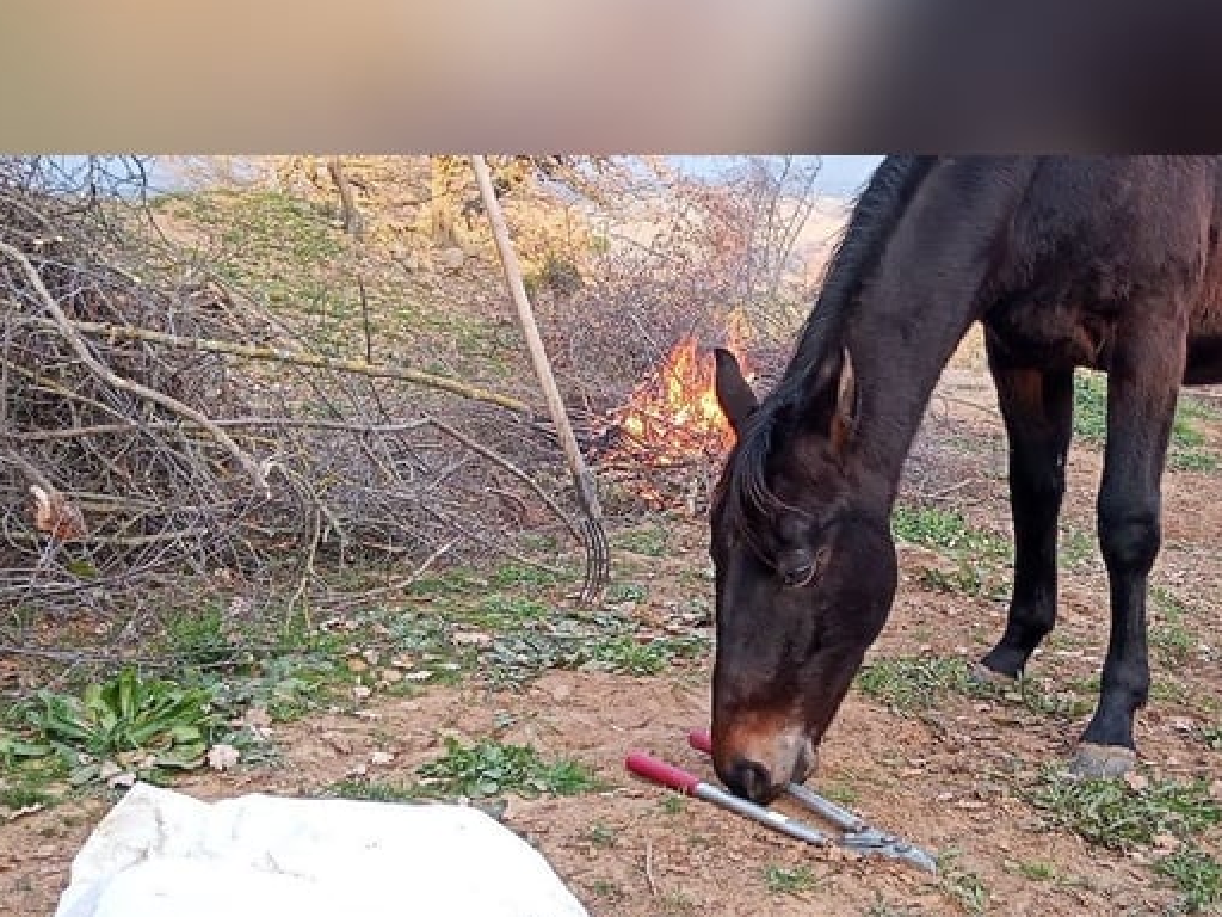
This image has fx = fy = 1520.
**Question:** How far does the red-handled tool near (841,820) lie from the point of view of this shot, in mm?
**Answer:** about 2341 mm

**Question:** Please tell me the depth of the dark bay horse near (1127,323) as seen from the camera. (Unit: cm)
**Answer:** about 258 cm

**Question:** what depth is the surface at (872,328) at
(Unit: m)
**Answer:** about 2.37 m

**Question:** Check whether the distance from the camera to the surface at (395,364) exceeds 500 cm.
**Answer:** nope

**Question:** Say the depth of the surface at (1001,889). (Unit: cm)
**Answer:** about 223 cm

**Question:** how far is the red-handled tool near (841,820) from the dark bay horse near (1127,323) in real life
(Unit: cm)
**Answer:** about 97 cm

